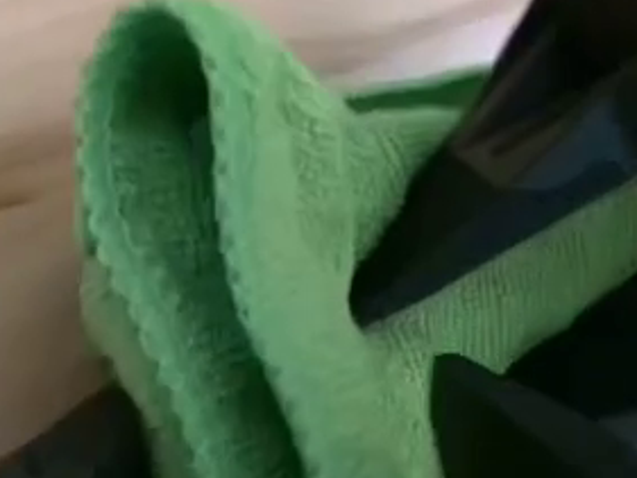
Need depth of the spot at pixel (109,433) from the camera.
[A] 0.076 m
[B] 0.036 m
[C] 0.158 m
[A] 0.076 m
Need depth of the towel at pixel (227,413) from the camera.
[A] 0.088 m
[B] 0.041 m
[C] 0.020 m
[A] 0.088 m
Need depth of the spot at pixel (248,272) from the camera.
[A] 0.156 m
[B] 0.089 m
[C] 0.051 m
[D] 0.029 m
[B] 0.089 m
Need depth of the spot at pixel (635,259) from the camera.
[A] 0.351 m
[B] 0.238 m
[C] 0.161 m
[C] 0.161 m
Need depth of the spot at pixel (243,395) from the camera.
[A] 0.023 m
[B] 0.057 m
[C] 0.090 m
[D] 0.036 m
[C] 0.090 m
